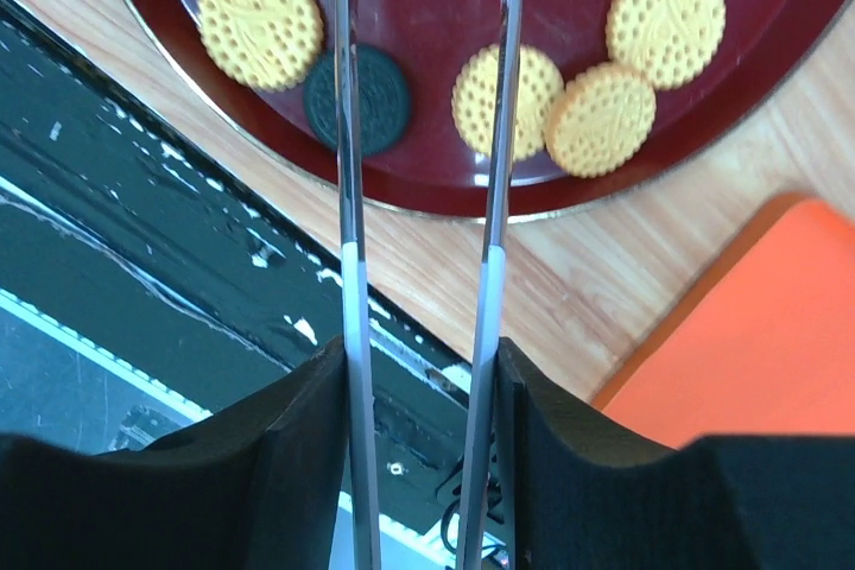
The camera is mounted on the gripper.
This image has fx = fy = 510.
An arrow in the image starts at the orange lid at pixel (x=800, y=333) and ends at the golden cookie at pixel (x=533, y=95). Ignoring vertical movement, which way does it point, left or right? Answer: Left
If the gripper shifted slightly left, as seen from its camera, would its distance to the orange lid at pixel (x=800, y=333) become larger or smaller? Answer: Larger
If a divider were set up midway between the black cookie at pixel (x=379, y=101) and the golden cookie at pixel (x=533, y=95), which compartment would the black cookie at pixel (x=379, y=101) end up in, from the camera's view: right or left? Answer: Left
